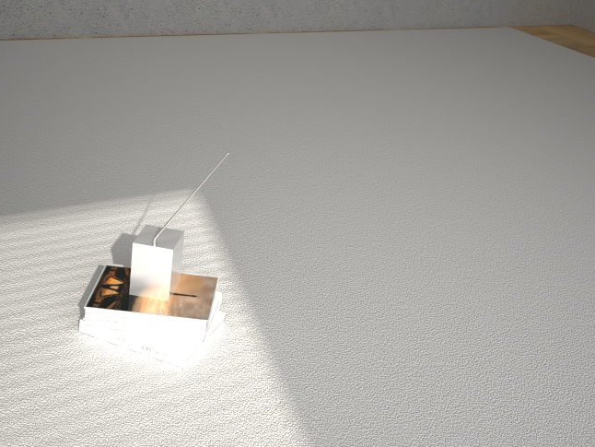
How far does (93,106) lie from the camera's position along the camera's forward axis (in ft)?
10.3

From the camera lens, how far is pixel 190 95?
134 inches

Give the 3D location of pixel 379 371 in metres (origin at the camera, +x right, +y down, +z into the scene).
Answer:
(0.19, 0.33, 1.89)

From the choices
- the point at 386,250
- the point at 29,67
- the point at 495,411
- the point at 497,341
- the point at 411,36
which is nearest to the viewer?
the point at 495,411

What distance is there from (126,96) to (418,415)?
2016 mm

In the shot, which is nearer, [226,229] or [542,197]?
[226,229]

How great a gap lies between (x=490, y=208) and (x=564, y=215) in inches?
10.4

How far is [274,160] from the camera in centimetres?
289

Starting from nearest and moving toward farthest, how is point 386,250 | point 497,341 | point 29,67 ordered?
point 497,341, point 386,250, point 29,67

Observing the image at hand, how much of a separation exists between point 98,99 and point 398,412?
1967mm

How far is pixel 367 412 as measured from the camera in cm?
176

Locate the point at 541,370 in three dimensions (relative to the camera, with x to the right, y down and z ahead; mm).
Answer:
(577, 344, 1960)

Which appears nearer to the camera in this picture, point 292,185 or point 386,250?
point 386,250

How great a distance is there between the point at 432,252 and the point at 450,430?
76 centimetres

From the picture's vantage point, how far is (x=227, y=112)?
3269 millimetres

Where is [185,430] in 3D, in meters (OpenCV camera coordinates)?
(-0.21, 0.39, 1.66)

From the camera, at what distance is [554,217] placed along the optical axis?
2749 mm

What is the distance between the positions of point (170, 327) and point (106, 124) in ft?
4.51

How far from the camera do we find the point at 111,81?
344cm

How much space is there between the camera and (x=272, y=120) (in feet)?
10.7

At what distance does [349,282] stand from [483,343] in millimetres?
389

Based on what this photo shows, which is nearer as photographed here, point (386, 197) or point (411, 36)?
point (386, 197)

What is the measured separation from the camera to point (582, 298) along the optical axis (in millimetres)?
2282
